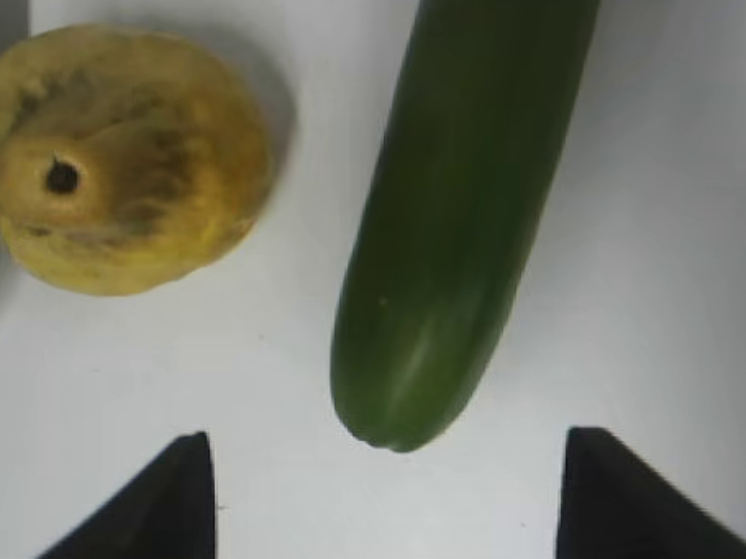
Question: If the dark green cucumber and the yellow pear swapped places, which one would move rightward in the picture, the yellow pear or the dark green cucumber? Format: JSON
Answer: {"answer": "the yellow pear"}

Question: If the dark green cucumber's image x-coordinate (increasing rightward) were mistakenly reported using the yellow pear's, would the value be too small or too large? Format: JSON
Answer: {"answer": "too small"}

